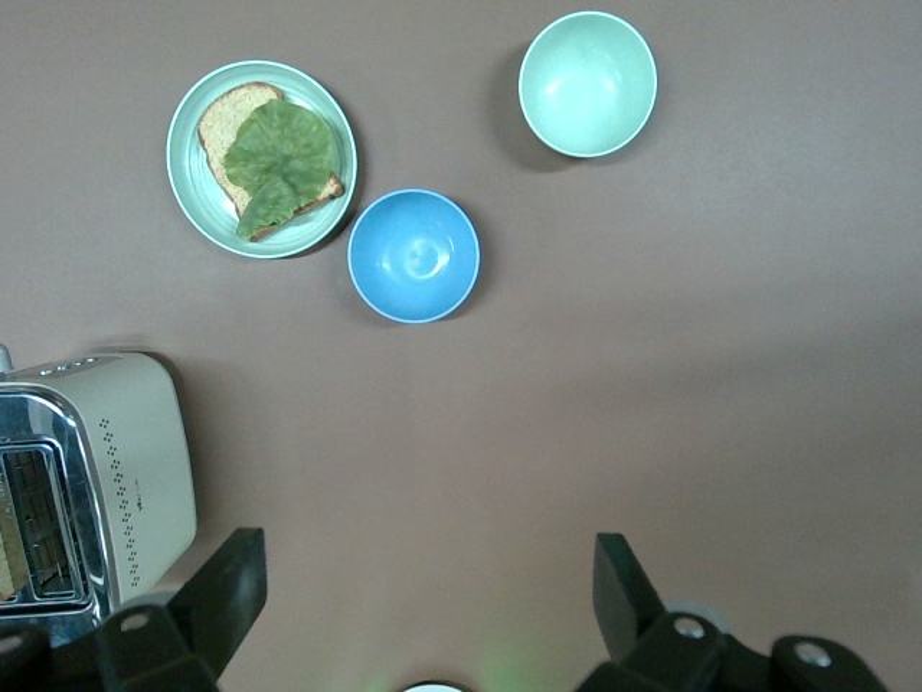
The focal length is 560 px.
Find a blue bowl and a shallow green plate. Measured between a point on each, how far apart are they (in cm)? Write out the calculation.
Blue bowl: at (414, 248), depth ≈ 60.9 cm
Shallow green plate: at (203, 201), depth ≈ 59.8 cm
Gap across the image ≈ 23.1 cm
Depth gap = 60.9 − 59.8 = 1.1 cm
Total distance = √(gap across the image² + depth gap²) = √(23.1² + 1.1²) = 23.1 cm
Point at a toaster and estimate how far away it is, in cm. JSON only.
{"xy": [97, 500], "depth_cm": 48.1}
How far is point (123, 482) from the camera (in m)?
0.516
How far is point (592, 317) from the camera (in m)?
0.633
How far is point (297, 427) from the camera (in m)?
0.655
